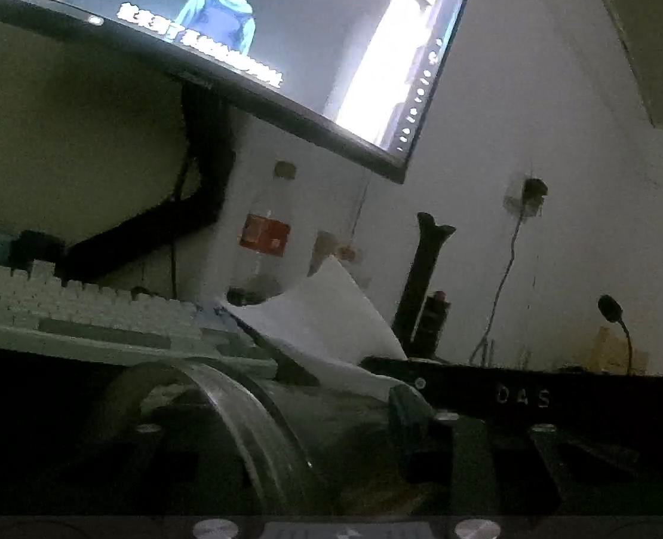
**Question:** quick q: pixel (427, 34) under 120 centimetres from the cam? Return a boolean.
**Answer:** True

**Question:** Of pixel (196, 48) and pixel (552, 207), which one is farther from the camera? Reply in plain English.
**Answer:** Pixel (552, 207).

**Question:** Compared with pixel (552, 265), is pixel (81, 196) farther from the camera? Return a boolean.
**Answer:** False

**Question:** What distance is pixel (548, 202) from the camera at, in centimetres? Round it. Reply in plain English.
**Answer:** 120 centimetres, roughly.

